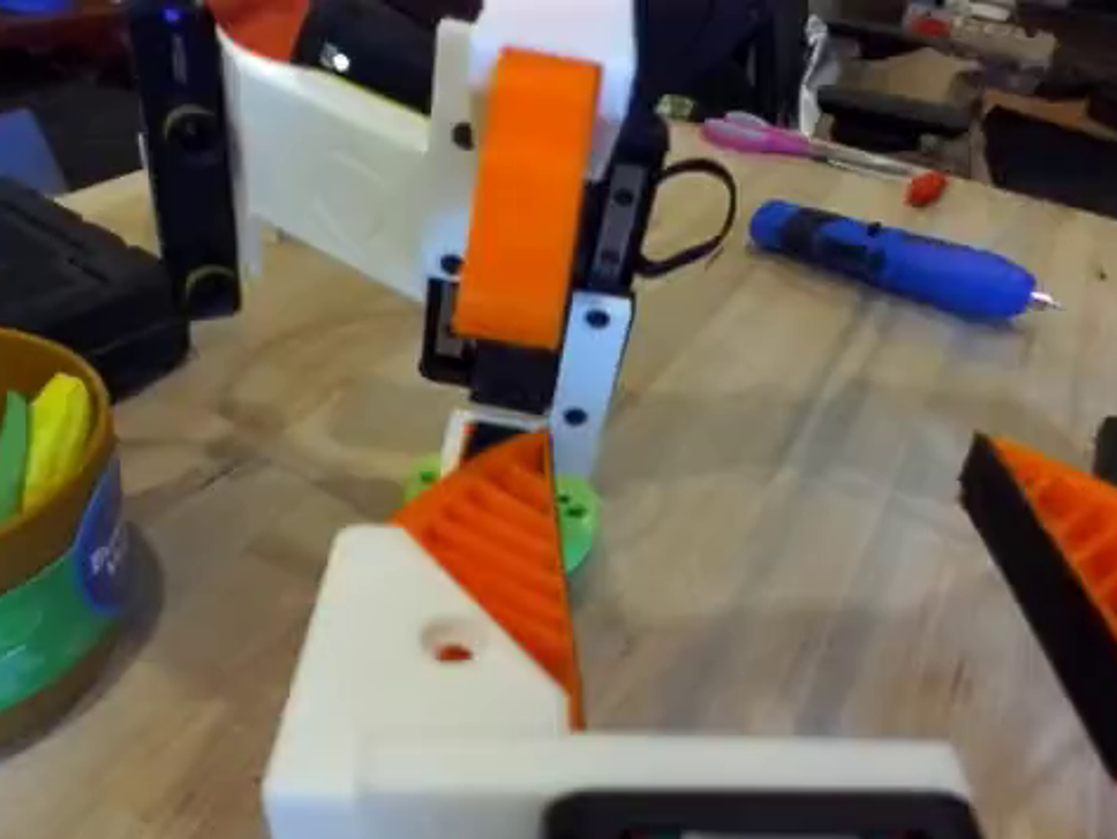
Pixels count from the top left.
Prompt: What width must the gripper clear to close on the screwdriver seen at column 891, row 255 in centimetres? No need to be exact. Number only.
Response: 5

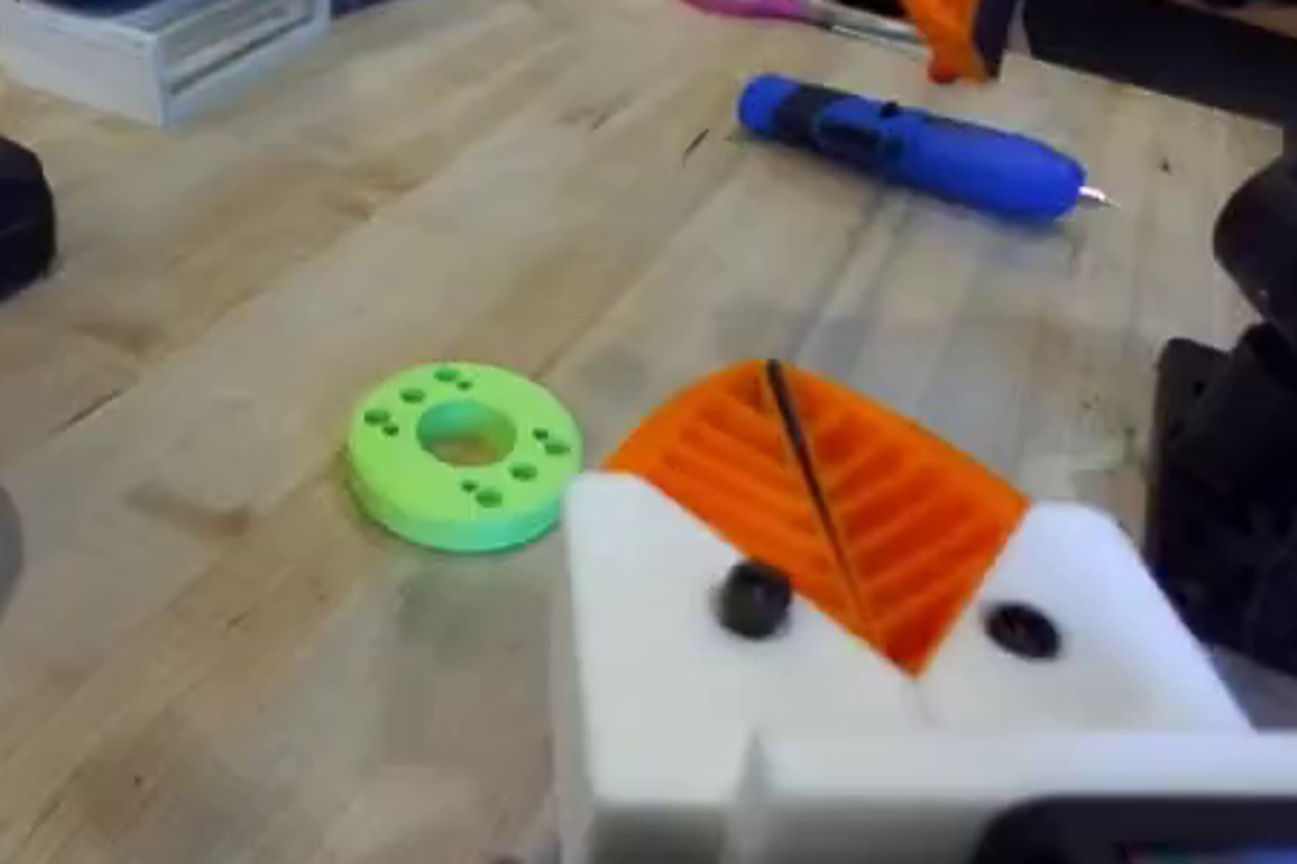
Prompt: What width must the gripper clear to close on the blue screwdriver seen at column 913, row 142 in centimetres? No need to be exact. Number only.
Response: 4

